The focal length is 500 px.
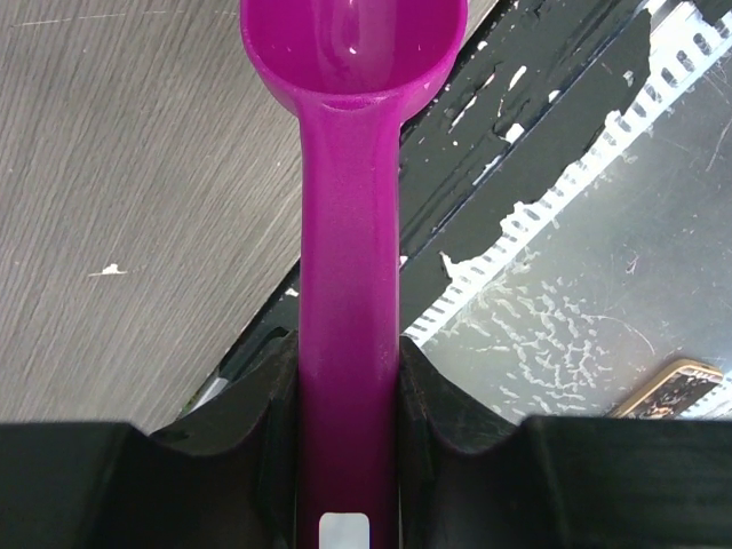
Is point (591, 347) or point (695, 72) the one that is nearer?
point (695, 72)

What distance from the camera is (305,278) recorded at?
111 mm

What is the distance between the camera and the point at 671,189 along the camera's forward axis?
35.0 centimetres

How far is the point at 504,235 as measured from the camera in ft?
1.15

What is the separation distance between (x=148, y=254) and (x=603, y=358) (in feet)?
1.32

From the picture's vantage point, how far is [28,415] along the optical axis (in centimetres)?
38.2

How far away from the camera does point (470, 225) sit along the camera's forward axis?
337 millimetres

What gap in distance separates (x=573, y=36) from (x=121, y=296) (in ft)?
1.04

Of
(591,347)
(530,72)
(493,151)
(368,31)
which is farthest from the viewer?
(591,347)

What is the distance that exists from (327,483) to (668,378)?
1.661 ft

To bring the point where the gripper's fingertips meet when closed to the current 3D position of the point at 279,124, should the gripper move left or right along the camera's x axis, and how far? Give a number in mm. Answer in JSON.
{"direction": "left", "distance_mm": 42}

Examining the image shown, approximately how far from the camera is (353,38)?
137 millimetres

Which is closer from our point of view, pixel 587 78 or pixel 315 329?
pixel 315 329

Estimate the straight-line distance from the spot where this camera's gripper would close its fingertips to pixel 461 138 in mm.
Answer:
190

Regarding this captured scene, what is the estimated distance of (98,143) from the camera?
0.26 meters

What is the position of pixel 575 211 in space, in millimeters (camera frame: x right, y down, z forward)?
(146, -44, 347)

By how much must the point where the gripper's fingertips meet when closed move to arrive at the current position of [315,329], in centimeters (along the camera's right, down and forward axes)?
(-0.5, -0.7, -4.1)

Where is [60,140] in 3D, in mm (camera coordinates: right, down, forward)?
(-161, -71, 255)

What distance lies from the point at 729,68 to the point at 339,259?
1.035 ft

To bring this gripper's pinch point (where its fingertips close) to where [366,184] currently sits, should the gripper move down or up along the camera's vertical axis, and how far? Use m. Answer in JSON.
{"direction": "up", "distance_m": 0.039}

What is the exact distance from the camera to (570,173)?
1.069 feet

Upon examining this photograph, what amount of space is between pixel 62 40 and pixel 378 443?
0.783 feet

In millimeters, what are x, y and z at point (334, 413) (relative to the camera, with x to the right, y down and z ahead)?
(-7, 30, 105)

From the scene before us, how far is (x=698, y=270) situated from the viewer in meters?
0.41

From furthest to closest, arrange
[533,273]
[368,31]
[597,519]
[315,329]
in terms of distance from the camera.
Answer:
1. [533,273]
2. [368,31]
3. [315,329]
4. [597,519]

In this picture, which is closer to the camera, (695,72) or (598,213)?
(695,72)

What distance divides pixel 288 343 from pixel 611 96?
0.27 metres
